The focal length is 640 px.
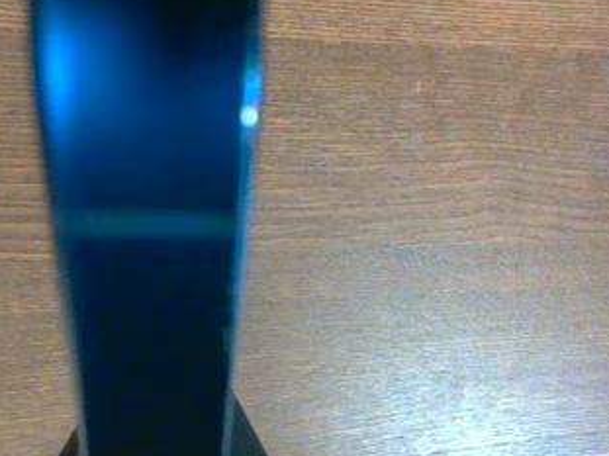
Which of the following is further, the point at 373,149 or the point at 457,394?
the point at 457,394

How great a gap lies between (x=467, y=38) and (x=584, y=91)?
83mm

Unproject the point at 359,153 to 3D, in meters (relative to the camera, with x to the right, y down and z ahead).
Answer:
(0.027, -0.039, 0.338)

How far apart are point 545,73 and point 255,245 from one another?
0.194 meters

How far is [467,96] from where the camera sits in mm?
361

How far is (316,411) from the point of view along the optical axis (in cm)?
34.3

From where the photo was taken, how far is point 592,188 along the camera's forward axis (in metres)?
0.402

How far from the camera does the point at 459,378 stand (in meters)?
0.377

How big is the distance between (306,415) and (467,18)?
227mm

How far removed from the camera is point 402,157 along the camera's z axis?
1.142 feet

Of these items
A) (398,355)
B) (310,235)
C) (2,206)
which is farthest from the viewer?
(398,355)

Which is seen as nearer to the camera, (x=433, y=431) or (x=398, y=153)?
(x=398, y=153)

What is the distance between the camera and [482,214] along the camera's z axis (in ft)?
1.223

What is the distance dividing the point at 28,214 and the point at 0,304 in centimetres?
4.3

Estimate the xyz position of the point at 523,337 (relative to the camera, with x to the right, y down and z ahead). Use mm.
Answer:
(121, 61, 393)

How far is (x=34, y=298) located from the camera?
278 mm

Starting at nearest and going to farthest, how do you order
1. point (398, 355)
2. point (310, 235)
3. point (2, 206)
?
1. point (2, 206)
2. point (310, 235)
3. point (398, 355)

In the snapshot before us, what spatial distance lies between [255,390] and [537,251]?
0.180 metres

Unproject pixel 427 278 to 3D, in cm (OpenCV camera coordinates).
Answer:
(6.4, 2.7, 36.3)

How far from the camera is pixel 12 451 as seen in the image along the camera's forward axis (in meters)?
0.281

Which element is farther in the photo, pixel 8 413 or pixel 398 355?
pixel 398 355

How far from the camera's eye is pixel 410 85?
0.346 meters

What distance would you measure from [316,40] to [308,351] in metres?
0.159
